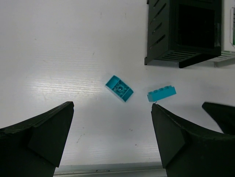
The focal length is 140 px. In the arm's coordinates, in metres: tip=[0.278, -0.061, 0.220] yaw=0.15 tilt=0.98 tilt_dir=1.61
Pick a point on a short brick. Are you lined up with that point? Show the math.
Short brick: at (120, 88)
Where the gripper would land if lowered straight down: (101, 104)
Offset right in the image ≈ 0.040 m
Offset up in the image ≈ 0.035 m
Image right, in the arm's axes = (cos(yaw), sin(yaw)) = (cos(0.15), sin(0.15)) = (0.989, 0.149)
Image up, in the arm's axes = (-sin(yaw), cos(yaw)) = (-0.149, 0.989)
Move = offset right · image right + offset up · image up = 0.040 · (0.989, 0.149) + 0.035 · (-0.149, 0.989) = (0.034, 0.041) m
New position = tip + move = (0.278, -0.061) + (0.034, 0.041) = (0.312, -0.020) m
Distance to move = √(0.034² + 0.041²) = 0.053 m
Lined up (within 0.02 m)? 0.053 ≥ 0.02, so no
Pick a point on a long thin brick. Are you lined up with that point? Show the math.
Long thin brick: at (161, 93)
Where the gripper would land if lowered straight down: (101, 104)
Offset right in the image ≈ 0.144 m
Offset up in the image ≈ 0.027 m
Image right, in the arm's axes = (cos(yaw), sin(yaw)) = (cos(0.15), sin(0.15)) = (0.989, 0.149)
Image up, in the arm's axes = (-sin(yaw), cos(yaw)) = (-0.149, 0.989)
Move = offset right · image right + offset up · image up = 0.144 · (0.989, 0.149) + 0.027 · (-0.149, 0.989) = (0.138, 0.048) m
New position = tip + move = (0.278, -0.061) + (0.138, 0.048) = (0.416, -0.013) m
Distance to move = √(0.138² + 0.048²) = 0.146 m
Lined up (within 0.02 m)? 0.146 ≥ 0.02, so no
